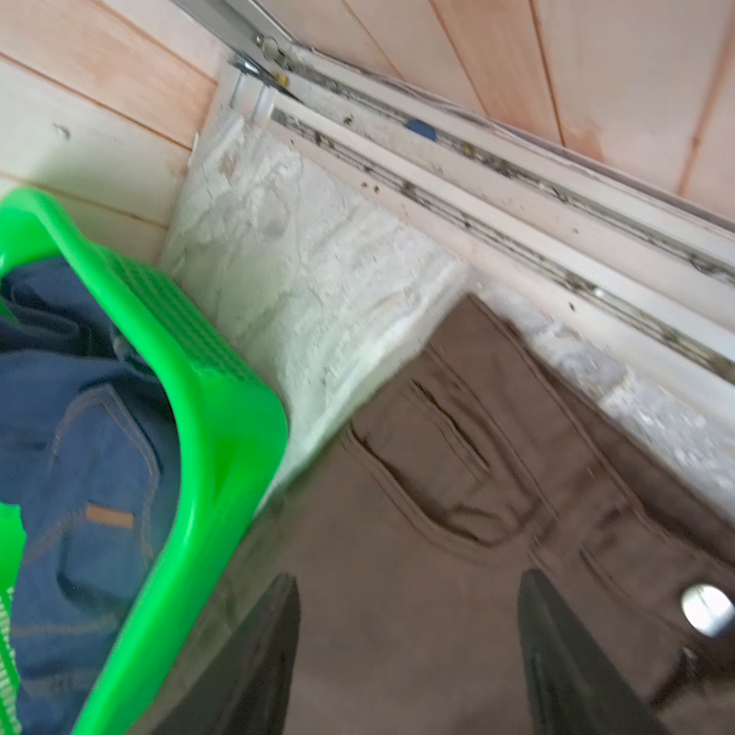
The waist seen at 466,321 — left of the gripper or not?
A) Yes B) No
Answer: B
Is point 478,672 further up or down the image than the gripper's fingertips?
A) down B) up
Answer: A
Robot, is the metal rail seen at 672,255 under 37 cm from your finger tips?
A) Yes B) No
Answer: A
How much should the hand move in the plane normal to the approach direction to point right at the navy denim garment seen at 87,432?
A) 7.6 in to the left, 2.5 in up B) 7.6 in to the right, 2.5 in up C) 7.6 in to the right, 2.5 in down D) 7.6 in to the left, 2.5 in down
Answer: D
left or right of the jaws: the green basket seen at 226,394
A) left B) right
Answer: A
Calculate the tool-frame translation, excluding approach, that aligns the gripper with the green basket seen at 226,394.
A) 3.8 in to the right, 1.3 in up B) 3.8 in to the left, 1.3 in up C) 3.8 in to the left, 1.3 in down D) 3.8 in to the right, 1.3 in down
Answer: C
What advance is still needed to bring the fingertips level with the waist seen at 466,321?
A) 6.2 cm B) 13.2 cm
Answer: B
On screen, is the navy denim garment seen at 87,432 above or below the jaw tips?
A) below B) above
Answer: B
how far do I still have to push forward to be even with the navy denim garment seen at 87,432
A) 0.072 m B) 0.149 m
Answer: B
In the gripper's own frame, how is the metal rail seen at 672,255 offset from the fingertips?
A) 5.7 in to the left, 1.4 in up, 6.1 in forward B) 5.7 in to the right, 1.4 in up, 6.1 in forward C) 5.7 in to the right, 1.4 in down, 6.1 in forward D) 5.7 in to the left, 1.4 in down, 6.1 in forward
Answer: B
